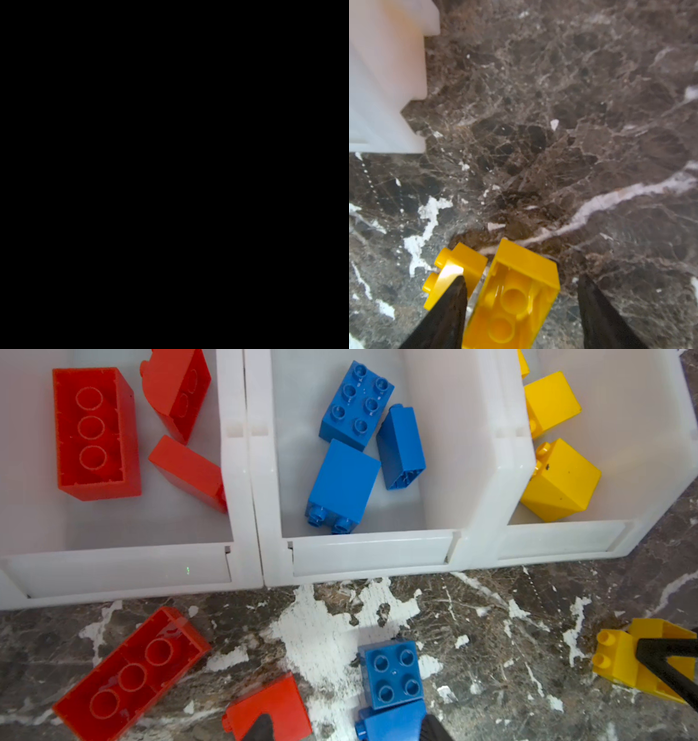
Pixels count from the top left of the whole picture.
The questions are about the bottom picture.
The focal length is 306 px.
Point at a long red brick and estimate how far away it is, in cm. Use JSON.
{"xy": [131, 680], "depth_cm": 15.5}
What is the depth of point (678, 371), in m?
0.17
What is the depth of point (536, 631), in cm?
22.2
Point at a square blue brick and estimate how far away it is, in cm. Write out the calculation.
Pixel: (391, 674)
Edge pixels: (366, 679), (419, 668)
Apparent span = sqrt((419 - 366)^2 + (679 - 668)^2) = 54 px
Physical span: about 3.2 cm
Depth = focal length * physical span / apparent span = 306 * 3.2 / 54 = 18.1 cm
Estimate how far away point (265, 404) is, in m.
0.13
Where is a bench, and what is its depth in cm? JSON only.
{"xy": [533, 711], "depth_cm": 21.3}
